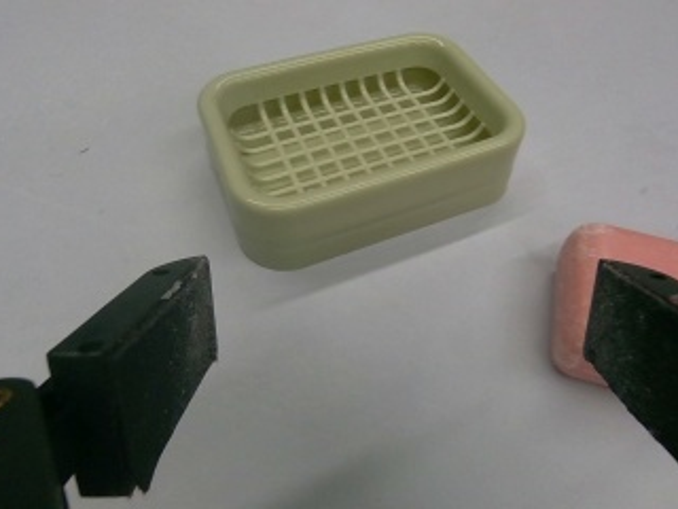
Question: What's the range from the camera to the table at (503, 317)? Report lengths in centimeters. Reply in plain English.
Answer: The z-distance from the camera to the table at (503, 317) is 16.8 centimeters.

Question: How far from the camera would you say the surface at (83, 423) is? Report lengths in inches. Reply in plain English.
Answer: The distance from the camera to the surface at (83, 423) is 2.5 inches.

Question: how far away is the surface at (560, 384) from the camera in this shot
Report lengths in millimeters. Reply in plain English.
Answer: The range from the camera to the surface at (560, 384) is 153 millimeters.

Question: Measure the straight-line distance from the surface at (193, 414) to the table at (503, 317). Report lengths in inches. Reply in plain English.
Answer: The estimated distance from the table at (503, 317) to the surface at (193, 414) is 4.4 inches.

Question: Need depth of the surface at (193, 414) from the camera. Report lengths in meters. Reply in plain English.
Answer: The range from the camera to the surface at (193, 414) is 0.148 meters.

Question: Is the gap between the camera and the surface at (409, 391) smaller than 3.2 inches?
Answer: No

